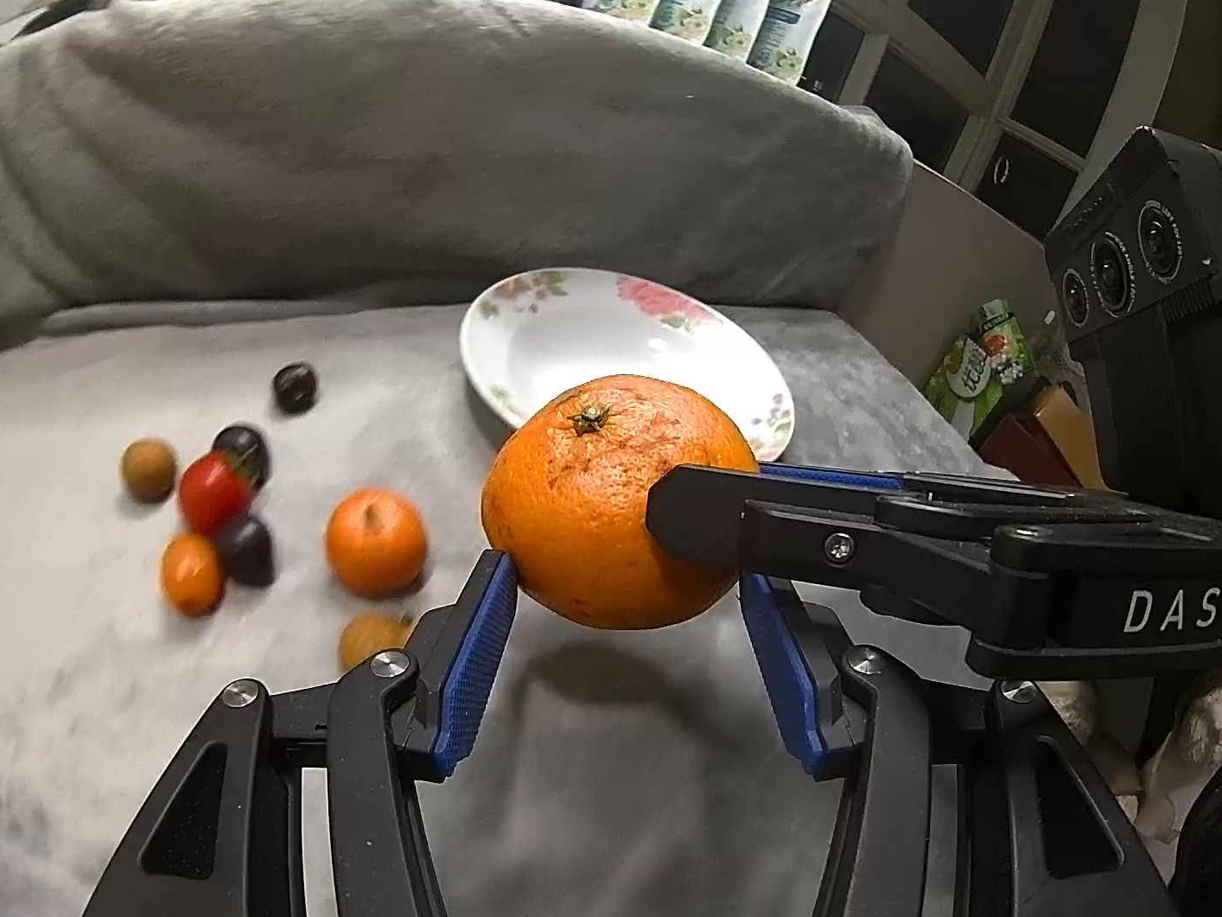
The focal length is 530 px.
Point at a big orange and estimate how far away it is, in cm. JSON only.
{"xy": [564, 493], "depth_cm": 11.5}
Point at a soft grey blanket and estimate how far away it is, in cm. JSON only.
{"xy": [320, 130], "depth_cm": 20.3}
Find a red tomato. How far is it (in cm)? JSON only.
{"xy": [214, 493], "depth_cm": 14.8}
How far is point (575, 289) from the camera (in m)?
0.33
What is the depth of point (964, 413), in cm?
70.4
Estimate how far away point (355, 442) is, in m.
0.22
